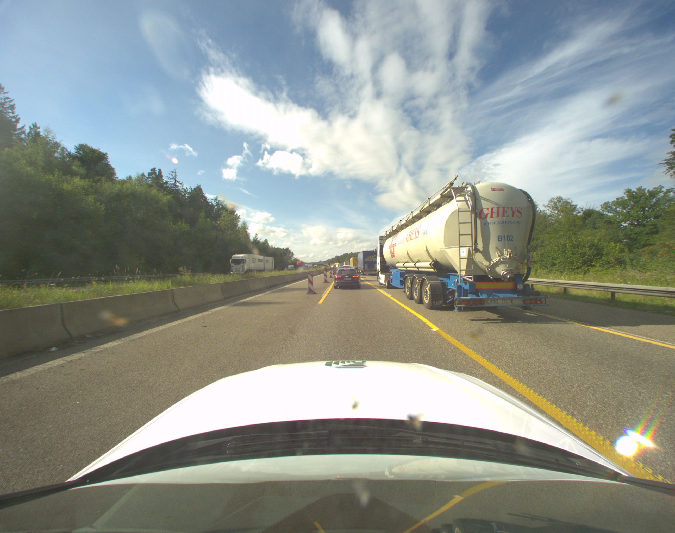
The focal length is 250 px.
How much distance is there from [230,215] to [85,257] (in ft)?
114

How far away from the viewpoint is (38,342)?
16.2 ft

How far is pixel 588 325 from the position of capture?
6062 mm

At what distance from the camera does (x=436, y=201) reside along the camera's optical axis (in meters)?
8.34

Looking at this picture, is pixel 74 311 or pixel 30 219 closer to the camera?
pixel 74 311

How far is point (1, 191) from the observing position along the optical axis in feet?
68.1

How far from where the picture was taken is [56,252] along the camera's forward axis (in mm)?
23439

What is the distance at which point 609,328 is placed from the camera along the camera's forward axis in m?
5.74

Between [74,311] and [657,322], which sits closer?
[74,311]

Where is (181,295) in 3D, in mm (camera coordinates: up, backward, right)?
(-1131, -9519, -6061)

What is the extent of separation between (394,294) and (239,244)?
62008 millimetres

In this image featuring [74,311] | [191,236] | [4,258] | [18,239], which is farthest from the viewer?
[191,236]

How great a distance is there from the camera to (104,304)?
6.49m

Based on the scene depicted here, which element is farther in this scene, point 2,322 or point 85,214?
point 85,214

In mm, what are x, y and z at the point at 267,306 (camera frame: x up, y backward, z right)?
(-1601, -9848, -2898)

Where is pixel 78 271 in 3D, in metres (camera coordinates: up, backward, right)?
(-0.63, -25.89, -27.06)

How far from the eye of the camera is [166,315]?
8.33m

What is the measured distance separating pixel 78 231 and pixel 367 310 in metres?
32.8

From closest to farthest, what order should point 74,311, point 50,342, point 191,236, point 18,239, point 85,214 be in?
point 50,342 → point 74,311 → point 18,239 → point 85,214 → point 191,236

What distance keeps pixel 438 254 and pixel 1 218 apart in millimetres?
33144

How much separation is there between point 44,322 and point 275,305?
6128mm

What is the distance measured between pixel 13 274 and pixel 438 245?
111ft

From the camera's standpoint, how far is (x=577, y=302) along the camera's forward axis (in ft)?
31.6
